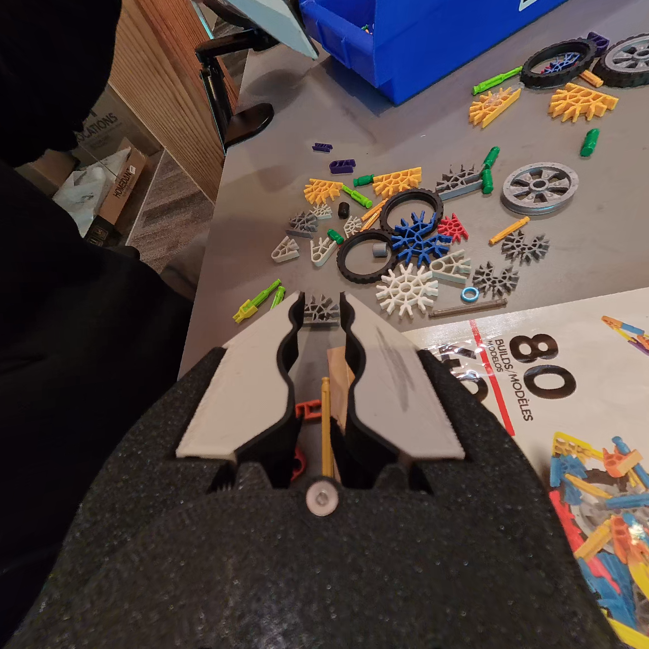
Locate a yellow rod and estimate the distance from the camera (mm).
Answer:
[326,426], 153 mm

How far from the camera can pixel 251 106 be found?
375 mm

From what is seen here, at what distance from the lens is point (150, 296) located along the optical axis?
26.2cm

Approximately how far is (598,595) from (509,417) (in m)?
0.060

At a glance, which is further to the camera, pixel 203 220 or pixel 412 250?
pixel 203 220

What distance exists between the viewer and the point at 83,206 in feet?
5.970

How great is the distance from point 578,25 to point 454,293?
264 mm

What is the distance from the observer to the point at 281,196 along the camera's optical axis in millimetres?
267

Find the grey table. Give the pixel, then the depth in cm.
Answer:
(281, 165), 29.0 cm

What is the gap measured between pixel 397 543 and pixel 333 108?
0.373 m

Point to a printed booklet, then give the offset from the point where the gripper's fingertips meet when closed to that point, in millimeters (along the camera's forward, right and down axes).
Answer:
(561, 386), offset (-30, 106, 43)

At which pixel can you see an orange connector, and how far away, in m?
(309,410), 0.163 m

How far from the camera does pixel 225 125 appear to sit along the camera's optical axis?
0.394 meters

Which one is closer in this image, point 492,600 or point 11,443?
point 492,600

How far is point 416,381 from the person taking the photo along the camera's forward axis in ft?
0.270

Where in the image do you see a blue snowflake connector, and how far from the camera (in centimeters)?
(419, 239), 18.0 centimeters

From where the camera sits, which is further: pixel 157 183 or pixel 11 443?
pixel 157 183

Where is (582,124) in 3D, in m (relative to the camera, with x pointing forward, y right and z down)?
(0.183, 0.173, -0.134)

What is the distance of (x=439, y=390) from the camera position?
0.079 metres

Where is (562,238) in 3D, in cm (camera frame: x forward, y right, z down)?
(15.7, 13.7, -4.9)

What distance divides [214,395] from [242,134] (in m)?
0.372

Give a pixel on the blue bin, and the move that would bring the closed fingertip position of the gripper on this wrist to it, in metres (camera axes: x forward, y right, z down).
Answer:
(439, 42), offset (0.075, 0.096, -0.221)

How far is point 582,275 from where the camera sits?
146mm
